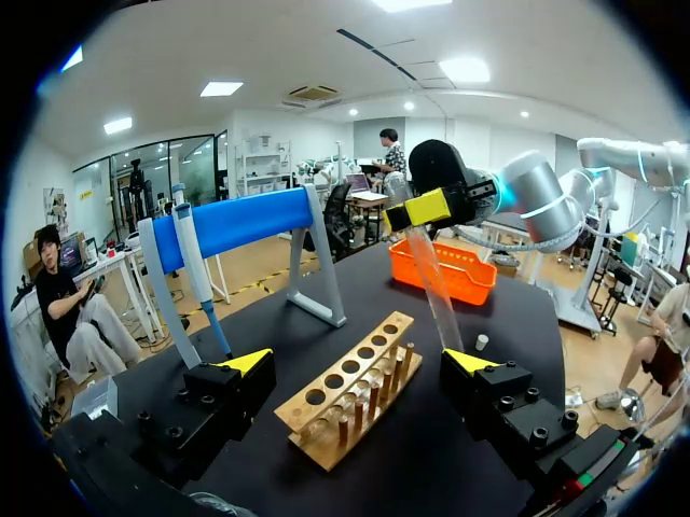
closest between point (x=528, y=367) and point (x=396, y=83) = point (x=528, y=367)
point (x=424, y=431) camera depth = 9.6 inches
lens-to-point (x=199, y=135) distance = 148.2 inches
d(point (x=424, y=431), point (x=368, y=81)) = 161.7 inches
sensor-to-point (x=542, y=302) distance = 20.3 inches
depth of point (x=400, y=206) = 7.7 inches
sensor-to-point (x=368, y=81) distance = 108.2 inches
